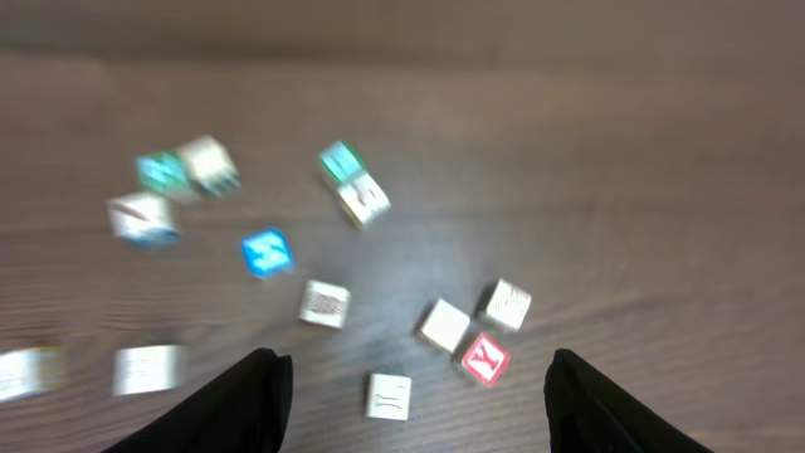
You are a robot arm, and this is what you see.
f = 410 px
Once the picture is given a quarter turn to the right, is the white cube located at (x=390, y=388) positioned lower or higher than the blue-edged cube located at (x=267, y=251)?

lower

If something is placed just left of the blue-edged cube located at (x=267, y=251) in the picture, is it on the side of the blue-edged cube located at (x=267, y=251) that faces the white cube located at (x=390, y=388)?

no

